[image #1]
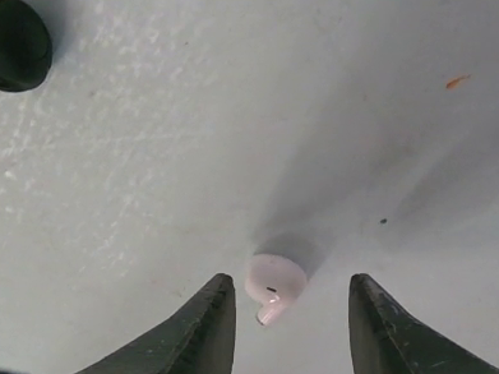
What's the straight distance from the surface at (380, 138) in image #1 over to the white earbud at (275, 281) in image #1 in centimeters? 5.3 centimetres.
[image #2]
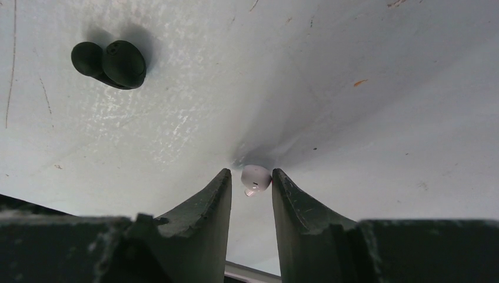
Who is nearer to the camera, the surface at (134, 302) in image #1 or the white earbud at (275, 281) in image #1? The white earbud at (275, 281) in image #1.
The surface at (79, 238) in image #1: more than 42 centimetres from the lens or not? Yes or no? No.
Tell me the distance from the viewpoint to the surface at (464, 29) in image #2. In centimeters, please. 9.0 centimetres.
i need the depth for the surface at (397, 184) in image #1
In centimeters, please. 14.2 centimetres.
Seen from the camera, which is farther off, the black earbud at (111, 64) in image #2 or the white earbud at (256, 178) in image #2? The white earbud.
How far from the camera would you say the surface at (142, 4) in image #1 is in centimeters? 12.0 centimetres.
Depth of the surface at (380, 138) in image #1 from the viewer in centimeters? 13.4 centimetres.
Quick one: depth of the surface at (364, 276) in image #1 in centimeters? 13.4 centimetres.
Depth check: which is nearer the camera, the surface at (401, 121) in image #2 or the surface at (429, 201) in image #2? The surface at (401, 121) in image #2.
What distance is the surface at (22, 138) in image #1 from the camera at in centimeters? 14.7 centimetres.
